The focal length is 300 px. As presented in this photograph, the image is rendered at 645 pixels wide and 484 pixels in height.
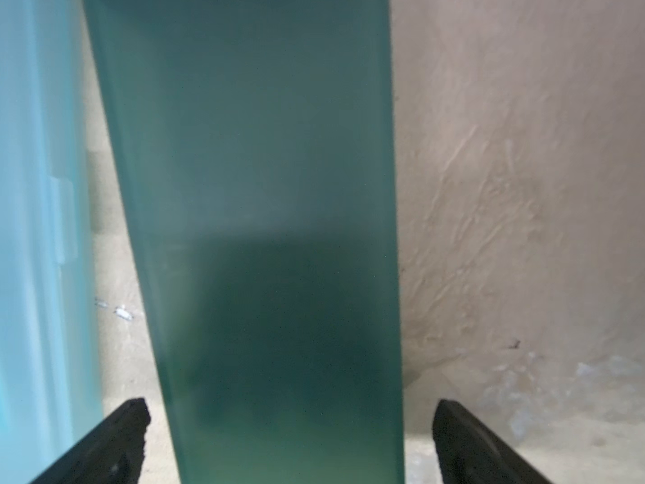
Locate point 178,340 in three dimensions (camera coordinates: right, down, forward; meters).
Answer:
(-0.054, 0.034, 0.106)

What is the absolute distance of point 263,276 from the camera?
3.97 inches

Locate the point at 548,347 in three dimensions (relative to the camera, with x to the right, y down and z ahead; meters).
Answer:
(0.074, 0.033, 0.108)

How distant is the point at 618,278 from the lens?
0.10 metres

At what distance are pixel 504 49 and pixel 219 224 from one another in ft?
0.31

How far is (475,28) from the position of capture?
0.09 metres

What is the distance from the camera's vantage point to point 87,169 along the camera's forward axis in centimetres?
9.7

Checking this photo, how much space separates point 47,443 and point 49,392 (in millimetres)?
21

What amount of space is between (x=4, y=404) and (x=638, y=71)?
0.22 meters

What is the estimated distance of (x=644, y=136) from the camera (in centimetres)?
9.6

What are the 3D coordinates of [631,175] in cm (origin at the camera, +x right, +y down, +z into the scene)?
(8.8, -1.8, 9.8)

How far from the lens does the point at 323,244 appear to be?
0.10 meters

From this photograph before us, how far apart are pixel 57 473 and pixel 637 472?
0.18 meters

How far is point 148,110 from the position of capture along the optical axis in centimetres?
9.2

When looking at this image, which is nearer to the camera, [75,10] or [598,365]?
[75,10]

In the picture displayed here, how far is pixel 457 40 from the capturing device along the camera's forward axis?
9.1cm

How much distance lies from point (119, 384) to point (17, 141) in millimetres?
87

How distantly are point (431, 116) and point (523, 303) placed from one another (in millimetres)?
63

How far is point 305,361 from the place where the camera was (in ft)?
0.35
